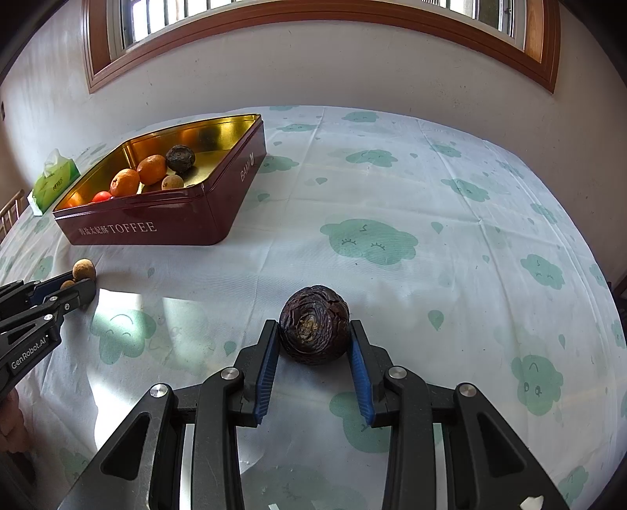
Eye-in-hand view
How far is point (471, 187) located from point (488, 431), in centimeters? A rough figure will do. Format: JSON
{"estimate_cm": 28}

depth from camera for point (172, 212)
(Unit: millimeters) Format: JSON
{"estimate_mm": 148}

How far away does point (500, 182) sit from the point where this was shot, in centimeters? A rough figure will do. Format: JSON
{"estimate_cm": 26}

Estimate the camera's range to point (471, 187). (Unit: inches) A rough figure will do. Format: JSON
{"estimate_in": 9}

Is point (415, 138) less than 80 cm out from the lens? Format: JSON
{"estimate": true}

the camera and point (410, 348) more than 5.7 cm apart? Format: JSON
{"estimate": true}

